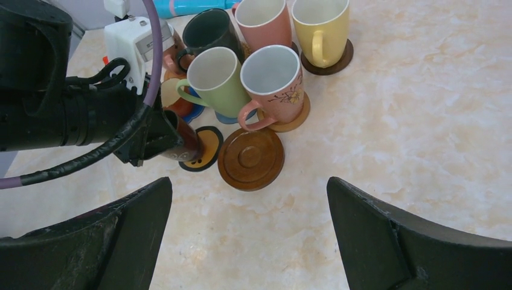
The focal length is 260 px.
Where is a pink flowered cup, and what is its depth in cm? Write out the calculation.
Location: (271, 72)
Endpoints: (269, 124), (274, 45)
Apparent size = √((274 - 269)² + (124 - 45)²) = 79 px
Actual size ≈ 11.4 cm
Depth = focal length · actual size / apparent size = 260 · 11.4 / 79 = 37.5 cm
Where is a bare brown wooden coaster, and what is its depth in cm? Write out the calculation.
Location: (251, 155)
Endpoints: (218, 160), (284, 159)
Apparent size = √((284 - 218)² + (160 - 159)²) = 66 px
Actual size ≈ 10.9 cm
Depth = focal length · actual size / apparent size = 260 · 10.9 / 66 = 42.9 cm
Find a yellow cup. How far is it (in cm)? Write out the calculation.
Location: (319, 13)
Endpoints: (297, 34), (348, 34)
Apparent size = 348 - 297 = 51 px
Actual size ≈ 7.4 cm
Depth = focal length · actual size / apparent size = 260 · 7.4 / 51 = 37.7 cm
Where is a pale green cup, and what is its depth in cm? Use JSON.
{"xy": [214, 69], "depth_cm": 41.8}
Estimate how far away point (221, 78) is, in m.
0.428
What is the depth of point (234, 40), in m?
0.454
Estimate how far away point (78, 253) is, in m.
0.069
